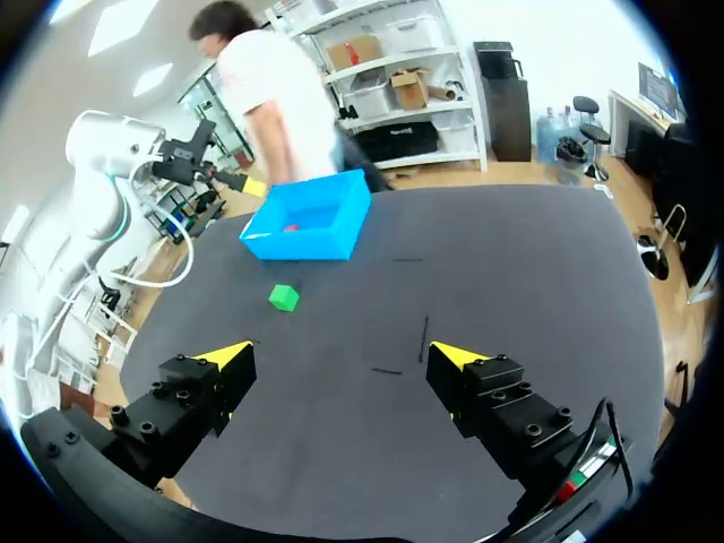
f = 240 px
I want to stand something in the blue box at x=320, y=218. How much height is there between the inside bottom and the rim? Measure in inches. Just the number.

2.8

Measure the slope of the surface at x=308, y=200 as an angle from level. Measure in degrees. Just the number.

85

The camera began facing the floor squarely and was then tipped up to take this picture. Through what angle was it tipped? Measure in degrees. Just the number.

43

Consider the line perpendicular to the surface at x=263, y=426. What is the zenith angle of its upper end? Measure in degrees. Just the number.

0

